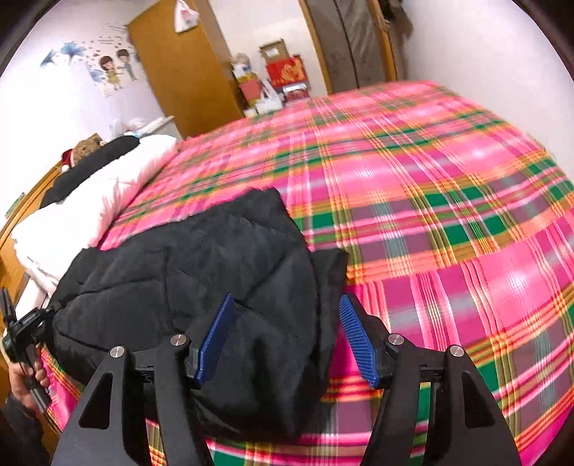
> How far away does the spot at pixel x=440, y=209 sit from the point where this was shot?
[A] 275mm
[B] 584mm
A
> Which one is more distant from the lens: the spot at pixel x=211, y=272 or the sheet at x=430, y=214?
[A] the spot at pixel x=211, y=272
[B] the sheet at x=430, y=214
B
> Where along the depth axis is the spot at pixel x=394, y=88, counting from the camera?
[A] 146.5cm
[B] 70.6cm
B
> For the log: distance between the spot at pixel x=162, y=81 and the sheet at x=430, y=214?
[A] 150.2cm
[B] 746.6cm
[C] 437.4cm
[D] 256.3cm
D
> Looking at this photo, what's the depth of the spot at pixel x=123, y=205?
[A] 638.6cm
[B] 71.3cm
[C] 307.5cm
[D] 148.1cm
B
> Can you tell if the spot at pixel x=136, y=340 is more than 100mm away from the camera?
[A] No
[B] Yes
B
